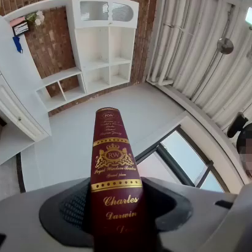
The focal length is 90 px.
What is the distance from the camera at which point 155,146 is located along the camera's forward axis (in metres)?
1.352

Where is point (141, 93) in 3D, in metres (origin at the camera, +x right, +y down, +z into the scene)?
(0.290, -0.598, 1.698)

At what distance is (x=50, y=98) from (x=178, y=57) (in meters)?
2.139

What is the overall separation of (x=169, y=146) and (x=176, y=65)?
59.78 inches

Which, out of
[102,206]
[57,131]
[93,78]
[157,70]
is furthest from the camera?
[157,70]

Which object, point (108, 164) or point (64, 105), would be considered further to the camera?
point (64, 105)

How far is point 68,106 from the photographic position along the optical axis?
1270 millimetres

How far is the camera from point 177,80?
65.07 inches

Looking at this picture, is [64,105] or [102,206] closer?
[102,206]

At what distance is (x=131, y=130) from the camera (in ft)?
3.824

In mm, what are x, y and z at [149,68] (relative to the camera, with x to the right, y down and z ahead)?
(455, -1062, 1584)

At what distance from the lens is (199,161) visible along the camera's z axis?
137.9 centimetres

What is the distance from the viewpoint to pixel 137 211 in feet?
0.226

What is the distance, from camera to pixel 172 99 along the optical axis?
175.4 centimetres

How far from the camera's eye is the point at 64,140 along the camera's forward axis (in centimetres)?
98.3

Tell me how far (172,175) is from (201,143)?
2.714 feet

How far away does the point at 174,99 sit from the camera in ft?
5.448

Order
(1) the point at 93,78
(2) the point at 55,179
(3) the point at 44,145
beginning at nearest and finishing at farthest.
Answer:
(2) the point at 55,179 < (3) the point at 44,145 < (1) the point at 93,78

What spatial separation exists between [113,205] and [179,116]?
65.96 inches

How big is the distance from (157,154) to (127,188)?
142.1 cm

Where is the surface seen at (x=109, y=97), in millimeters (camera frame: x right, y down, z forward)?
(-277, -496, 1534)

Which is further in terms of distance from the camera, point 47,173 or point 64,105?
point 64,105

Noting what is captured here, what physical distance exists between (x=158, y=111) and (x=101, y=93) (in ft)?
3.259
